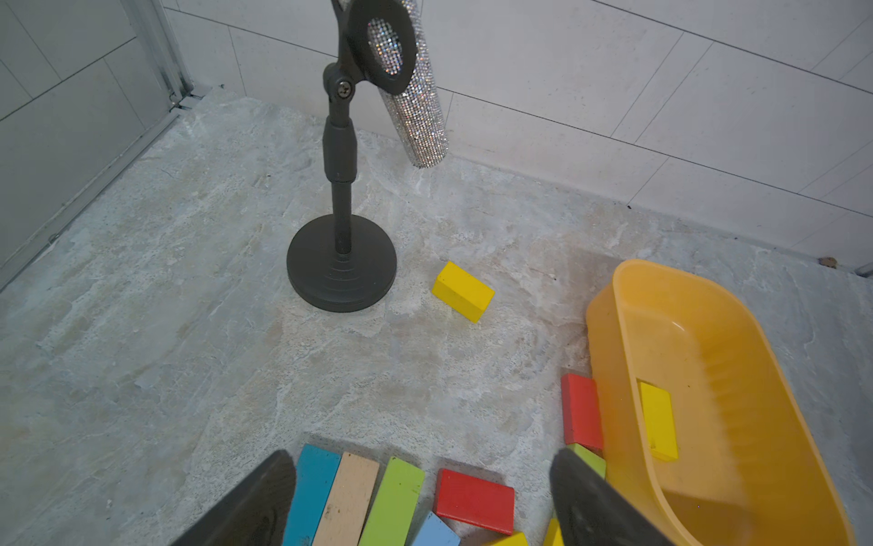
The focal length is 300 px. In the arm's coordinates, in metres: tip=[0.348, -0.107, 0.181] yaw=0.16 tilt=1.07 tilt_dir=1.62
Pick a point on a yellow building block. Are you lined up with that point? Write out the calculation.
Yellow building block: pixel (459, 289)
Where the gripper would land if lowered vertically: (380, 485)
Gap right in the image ~ 0.061 m
Gap up in the image ~ 0.153 m
Image right, in the arm's axes = (cos(yaw), sin(yaw)) = (cos(0.16), sin(0.16)) = (0.987, 0.159)
Image up, in the arm's axes = (-sin(yaw), cos(yaw)) = (-0.159, 0.987)
Move = gap right * image right + gap up * image up = 0.061 * (0.987, 0.159) + 0.153 * (-0.159, 0.987) = (0.036, 0.161) m
Target = tip + move = (0.348, -0.107) + (0.036, 0.161) = (0.384, 0.054) m
Length of the move = sqrt(0.036**2 + 0.161**2) = 0.165 m
Lined up (within 0.02 m)? 0.165 >= 0.02, so no
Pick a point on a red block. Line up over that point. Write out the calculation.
Red block: pixel (474, 501)
Where the gripper would land if lowered vertically: (380, 485)
Gap right in the image ~ 0.069 m
Gap up in the image ~ -0.009 m
Image right, in the arm's axes = (cos(yaw), sin(yaw)) = (cos(0.16), sin(0.16)) = (0.987, 0.159)
Image up, in the arm's axes = (-sin(yaw), cos(yaw)) = (-0.159, 0.987)
Move = gap right * image right + gap up * image up = 0.069 * (0.987, 0.159) + (-0.009) * (-0.159, 0.987) = (0.070, 0.002) m
Target = tip + move = (0.348, -0.107) + (0.070, 0.002) = (0.418, -0.105) m
Length of the move = sqrt(0.070**2 + 0.002**2) = 0.070 m
Lined up already (within 0.02 m)? 0.070 >= 0.02, so no
